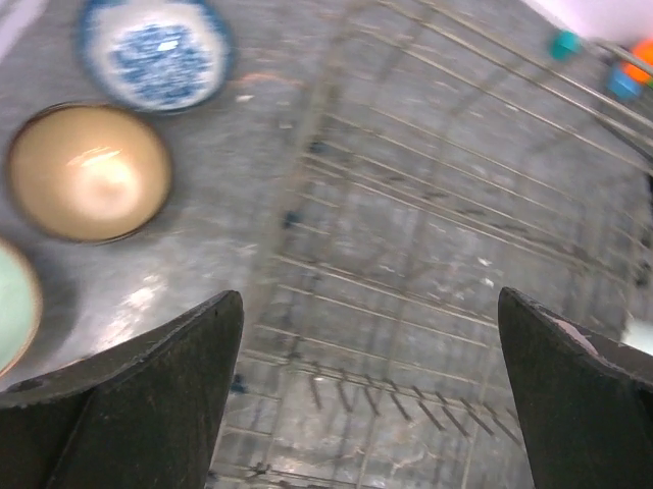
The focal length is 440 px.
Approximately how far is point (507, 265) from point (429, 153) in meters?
0.16

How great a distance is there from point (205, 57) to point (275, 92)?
0.238 feet

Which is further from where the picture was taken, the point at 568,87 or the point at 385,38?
the point at 568,87

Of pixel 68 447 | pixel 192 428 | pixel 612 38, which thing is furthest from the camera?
pixel 612 38

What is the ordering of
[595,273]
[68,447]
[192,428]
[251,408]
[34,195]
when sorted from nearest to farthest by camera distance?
[68,447] → [192,428] → [34,195] → [251,408] → [595,273]

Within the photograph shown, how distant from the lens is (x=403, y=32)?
50.6 centimetres

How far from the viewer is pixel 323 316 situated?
0.44 meters

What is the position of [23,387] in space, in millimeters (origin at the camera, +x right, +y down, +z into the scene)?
(-54, 26, 85)

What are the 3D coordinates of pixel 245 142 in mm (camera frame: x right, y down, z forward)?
(-79, -101, 446)

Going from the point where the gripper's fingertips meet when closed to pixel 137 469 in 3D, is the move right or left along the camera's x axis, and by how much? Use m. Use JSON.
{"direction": "left", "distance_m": 0.050}

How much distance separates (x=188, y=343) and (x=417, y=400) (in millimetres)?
398

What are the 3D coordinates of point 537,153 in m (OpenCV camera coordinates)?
(0.268, -0.116, 0.534)

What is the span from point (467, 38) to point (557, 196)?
22.8 cm

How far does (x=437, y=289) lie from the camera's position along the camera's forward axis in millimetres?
478

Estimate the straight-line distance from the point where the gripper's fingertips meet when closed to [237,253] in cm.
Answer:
30.0

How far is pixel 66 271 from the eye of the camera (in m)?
0.40

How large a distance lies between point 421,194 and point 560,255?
20.3 centimetres

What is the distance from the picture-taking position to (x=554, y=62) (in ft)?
1.84

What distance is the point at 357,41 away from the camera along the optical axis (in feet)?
1.61

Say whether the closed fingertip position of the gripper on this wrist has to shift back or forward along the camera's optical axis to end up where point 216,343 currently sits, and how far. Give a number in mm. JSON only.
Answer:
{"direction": "back", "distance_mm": 20}

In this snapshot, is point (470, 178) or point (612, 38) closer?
point (470, 178)

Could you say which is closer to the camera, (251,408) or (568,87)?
(251,408)

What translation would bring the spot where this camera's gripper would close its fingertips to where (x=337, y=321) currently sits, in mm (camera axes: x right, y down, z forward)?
(-3, 59, 298)

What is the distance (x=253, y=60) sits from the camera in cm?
45.8

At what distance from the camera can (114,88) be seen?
40.6 centimetres

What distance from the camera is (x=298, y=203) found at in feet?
1.48

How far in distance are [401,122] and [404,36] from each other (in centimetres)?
10.7
